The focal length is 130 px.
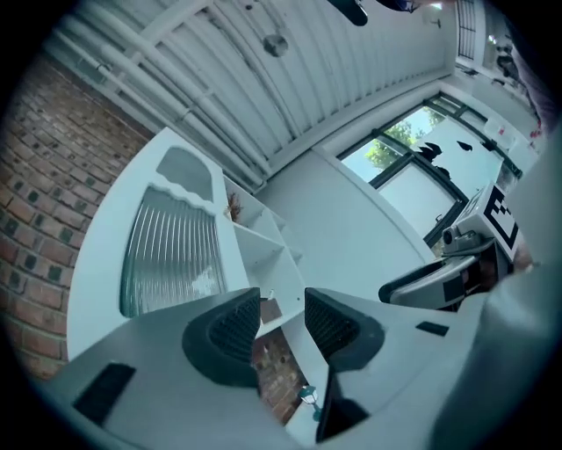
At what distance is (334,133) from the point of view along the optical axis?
1.481m

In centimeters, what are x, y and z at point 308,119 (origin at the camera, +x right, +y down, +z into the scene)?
(33.3, -132.1, 144.8)

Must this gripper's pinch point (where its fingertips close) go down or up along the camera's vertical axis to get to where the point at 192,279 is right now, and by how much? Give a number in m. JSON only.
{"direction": "down", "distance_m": 0.043}

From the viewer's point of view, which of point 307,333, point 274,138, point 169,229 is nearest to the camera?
point 169,229

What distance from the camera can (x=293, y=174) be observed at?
1542 mm

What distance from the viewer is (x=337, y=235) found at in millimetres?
1040

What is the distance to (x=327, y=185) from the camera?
1271mm

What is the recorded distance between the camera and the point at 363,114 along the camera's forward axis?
4.463 feet

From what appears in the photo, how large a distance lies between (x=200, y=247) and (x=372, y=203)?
1.211 m

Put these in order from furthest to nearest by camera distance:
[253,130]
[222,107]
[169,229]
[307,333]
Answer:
[253,130], [222,107], [307,333], [169,229]

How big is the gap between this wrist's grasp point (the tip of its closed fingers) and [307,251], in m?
1.034

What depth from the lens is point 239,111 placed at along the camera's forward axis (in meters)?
1.096

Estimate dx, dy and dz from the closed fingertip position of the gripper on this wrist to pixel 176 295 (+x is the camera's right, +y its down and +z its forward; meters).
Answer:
(-0.163, 0.054, 0.039)

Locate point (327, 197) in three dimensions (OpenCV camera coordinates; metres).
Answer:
(0.423, -0.240, 1.220)

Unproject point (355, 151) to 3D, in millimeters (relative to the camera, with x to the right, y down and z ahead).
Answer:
(1049, -1028, 1655)

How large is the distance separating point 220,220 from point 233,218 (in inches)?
10.45

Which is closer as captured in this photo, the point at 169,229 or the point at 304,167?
the point at 169,229

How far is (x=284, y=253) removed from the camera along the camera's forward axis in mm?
701

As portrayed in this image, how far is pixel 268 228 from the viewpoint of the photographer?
32.10 inches

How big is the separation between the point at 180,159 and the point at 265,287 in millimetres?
689

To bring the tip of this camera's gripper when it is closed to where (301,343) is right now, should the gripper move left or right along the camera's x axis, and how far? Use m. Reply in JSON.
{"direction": "right", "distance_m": 0.081}

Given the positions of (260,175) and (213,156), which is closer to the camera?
(213,156)

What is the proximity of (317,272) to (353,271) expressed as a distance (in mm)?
275

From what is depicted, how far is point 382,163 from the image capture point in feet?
4.618

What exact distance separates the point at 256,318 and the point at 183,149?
554 millimetres

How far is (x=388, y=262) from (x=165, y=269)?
1.141 meters

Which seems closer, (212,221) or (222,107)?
(212,221)
